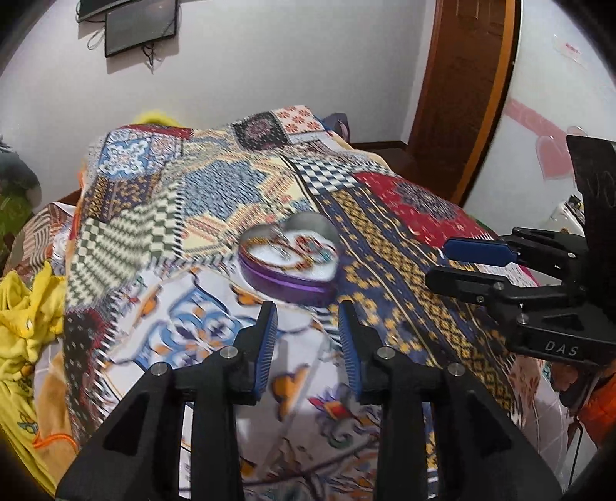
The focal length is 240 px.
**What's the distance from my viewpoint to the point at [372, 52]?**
1224 millimetres

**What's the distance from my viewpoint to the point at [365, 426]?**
120 millimetres

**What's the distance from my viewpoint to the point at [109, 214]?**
315 millimetres

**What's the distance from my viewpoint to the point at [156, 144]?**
440 millimetres

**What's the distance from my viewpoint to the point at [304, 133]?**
656 millimetres

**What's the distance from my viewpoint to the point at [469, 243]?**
144 millimetres

